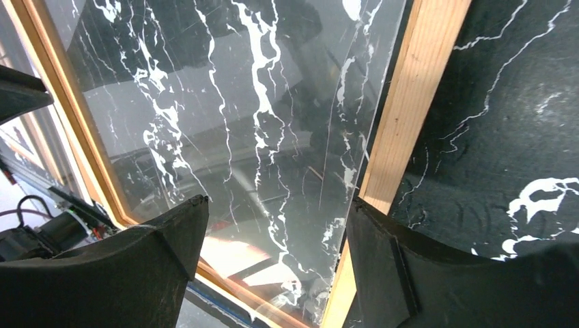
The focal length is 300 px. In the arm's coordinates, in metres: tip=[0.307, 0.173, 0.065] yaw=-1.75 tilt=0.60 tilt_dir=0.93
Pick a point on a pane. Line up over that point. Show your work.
Pane: at (232, 85)
Spot straight below the gripper: (319, 154)
Offset right in the picture ≈ -0.063 m
Offset up in the picture ≈ 0.033 m
Picture right, in the arm's axes = (cos(yaw), sin(yaw)) = (cos(-1.75), sin(-1.75)) = (-0.178, -0.984)
Picture up, in the arm's axes = (-sin(yaw), cos(yaw)) = (0.984, -0.178)
Move = offset right · picture right + offset up · picture up = -0.063 · (-0.178, -0.984) + 0.033 · (0.984, -0.178) = (0.044, 0.056) m
Target = tip + move = (0.307, 0.173) + (0.044, 0.056) = (0.351, 0.229) m
Length of the move = √(0.044² + 0.056²) = 0.071 m
Lined up before the move (within 0.02 m)? 0.071 ≥ 0.02, so no
